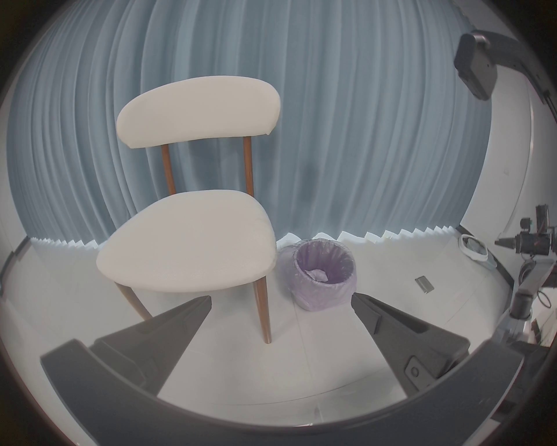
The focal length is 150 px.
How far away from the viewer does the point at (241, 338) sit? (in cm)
~46.5 centimetres.
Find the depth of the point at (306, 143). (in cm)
~64.0 centimetres.
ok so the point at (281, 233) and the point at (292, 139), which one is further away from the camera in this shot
The point at (281, 233).
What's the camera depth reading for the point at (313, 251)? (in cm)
~59.1 centimetres.
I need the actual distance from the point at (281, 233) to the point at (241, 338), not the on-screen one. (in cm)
~58.5 centimetres.
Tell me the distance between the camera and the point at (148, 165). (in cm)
~52.7 centimetres.
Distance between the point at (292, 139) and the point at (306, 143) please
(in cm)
~6.9 centimetres.
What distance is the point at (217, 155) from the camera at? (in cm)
~60.6 centimetres.
